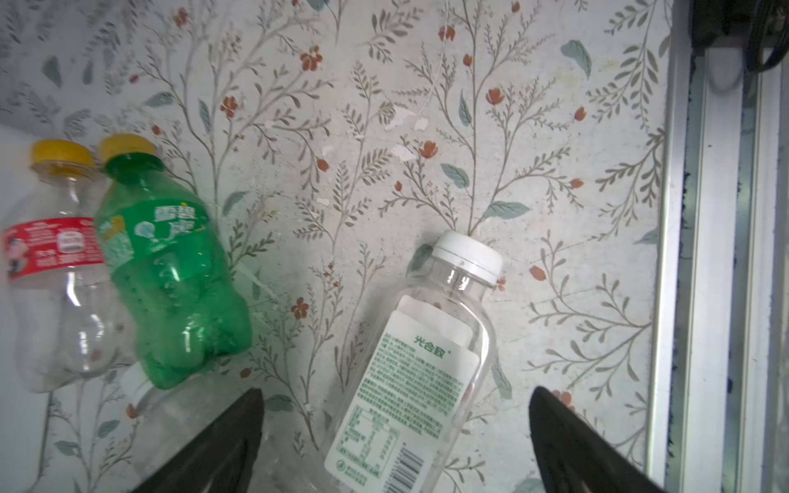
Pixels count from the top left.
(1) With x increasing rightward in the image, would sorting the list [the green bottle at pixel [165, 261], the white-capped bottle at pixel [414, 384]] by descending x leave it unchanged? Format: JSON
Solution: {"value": "no"}
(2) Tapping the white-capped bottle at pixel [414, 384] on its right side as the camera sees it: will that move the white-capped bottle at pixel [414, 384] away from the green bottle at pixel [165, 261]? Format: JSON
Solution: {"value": "no"}
